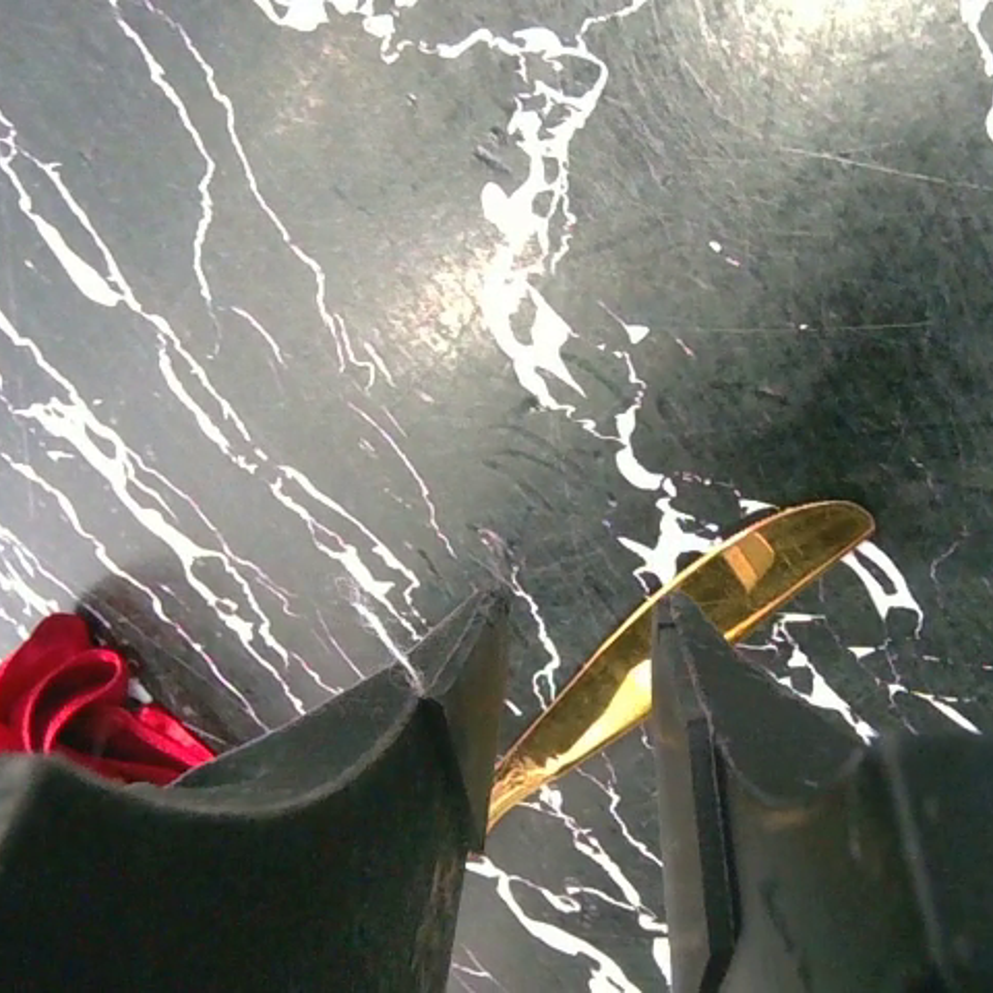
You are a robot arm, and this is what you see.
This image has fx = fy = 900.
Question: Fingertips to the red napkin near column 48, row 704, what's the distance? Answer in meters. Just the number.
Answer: 0.236

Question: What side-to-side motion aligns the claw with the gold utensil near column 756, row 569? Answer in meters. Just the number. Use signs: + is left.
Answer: -0.034

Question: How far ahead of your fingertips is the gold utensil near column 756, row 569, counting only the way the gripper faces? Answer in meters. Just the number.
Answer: 0.017

